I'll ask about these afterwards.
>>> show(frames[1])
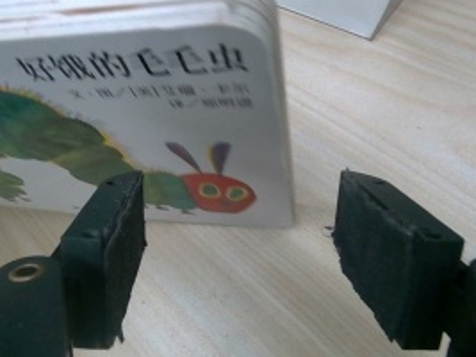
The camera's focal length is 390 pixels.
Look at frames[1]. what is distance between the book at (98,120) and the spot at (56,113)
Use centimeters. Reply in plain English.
Somewhere around 1.4 cm.
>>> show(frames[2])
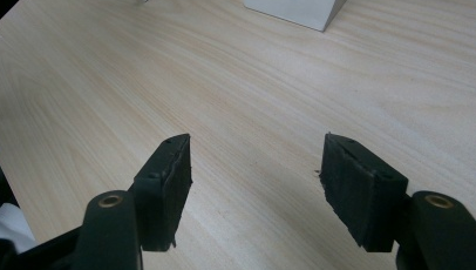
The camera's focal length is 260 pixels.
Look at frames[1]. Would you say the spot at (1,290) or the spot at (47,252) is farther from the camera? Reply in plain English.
The spot at (47,252) lies farther out.
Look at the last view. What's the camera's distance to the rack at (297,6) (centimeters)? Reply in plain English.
The rack at (297,6) sits about 20.9 cm away.
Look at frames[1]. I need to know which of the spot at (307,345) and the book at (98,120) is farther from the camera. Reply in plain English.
I think the spot at (307,345).
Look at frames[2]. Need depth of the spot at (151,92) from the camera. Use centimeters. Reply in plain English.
Roughly 22.7 cm.
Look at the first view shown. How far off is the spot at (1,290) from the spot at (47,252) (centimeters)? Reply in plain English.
Around 16.4 cm, point to point.
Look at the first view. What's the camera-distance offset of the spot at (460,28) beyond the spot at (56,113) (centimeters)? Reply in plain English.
Close to 8.1 cm.
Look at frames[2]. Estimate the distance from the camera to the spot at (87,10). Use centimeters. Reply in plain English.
31.0 cm or so.
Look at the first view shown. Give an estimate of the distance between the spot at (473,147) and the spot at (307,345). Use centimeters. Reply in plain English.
About 11.1 cm apart.
